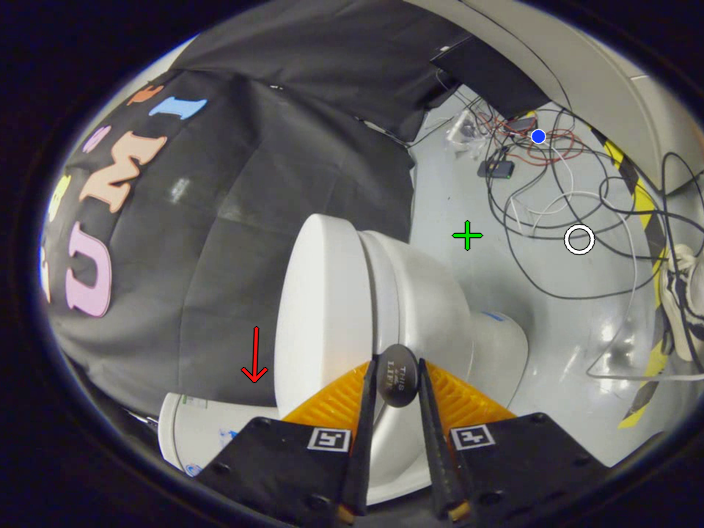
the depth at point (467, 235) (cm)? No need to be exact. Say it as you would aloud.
fifty-four centimetres
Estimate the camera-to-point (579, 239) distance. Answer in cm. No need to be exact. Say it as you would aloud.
twenty-six centimetres
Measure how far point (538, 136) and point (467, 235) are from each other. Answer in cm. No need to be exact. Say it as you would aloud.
thirty-five centimetres
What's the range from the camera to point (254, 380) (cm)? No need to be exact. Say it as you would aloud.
fifty-seven centimetres
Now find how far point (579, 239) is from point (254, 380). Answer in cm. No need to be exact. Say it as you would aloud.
eighty-five centimetres
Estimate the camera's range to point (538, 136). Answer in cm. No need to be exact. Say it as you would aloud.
thirty-five centimetres
